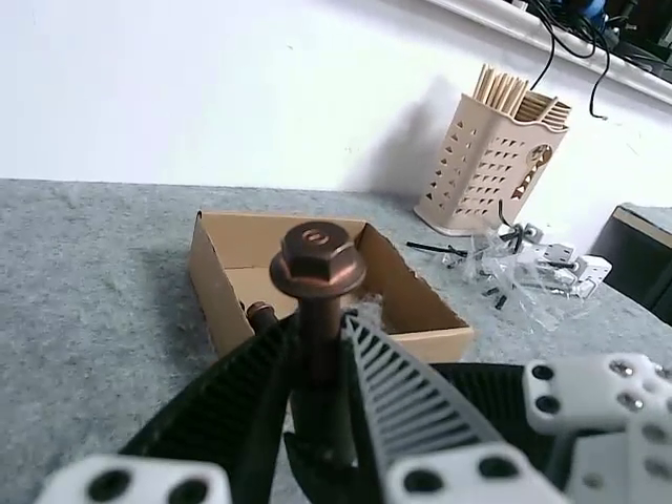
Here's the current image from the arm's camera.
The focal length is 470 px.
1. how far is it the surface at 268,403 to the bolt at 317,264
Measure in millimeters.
30
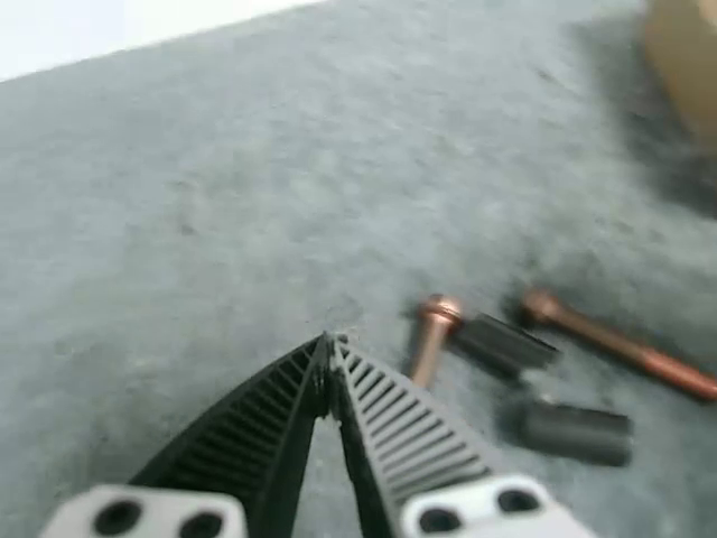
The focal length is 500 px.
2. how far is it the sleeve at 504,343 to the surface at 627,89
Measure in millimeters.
185
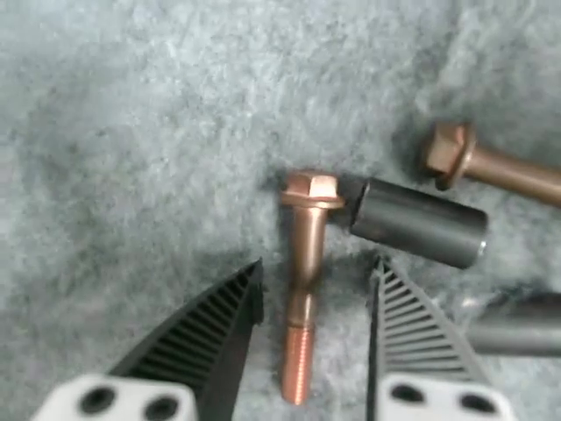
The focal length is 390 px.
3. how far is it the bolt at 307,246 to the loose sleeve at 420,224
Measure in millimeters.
33
